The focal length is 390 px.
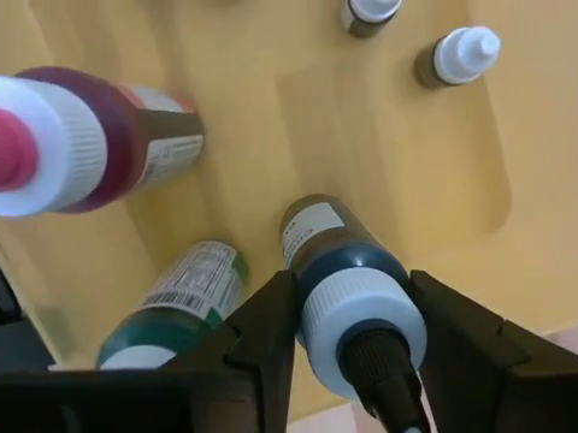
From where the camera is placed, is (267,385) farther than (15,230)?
No

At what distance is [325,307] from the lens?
87 millimetres

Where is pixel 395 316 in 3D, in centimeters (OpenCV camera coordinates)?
(2.4, 2.2, 8.5)

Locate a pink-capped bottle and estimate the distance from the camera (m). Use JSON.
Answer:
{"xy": [59, 137], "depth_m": 0.079}

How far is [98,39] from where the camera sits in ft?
0.539

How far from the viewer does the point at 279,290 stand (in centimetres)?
9.1

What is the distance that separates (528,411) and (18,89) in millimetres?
102

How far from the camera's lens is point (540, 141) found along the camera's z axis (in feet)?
0.561

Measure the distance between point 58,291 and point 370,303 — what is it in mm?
164

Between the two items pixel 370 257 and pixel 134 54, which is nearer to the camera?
pixel 370 257

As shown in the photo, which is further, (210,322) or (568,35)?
(568,35)

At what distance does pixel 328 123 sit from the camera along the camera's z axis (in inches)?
6.71

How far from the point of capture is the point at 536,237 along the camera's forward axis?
0.594 ft

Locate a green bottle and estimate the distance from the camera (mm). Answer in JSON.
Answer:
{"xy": [174, 306], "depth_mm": 122}

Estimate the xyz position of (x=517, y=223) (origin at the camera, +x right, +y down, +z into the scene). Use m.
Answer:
(0.109, 0.003, 0.179)

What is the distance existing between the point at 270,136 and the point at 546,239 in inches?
5.57

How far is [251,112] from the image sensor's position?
0.170 m

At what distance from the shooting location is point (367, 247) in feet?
0.335

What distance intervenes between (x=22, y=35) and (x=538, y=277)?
0.841 ft

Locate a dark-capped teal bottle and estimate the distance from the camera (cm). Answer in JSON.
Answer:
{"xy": [341, 289], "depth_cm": 8.9}
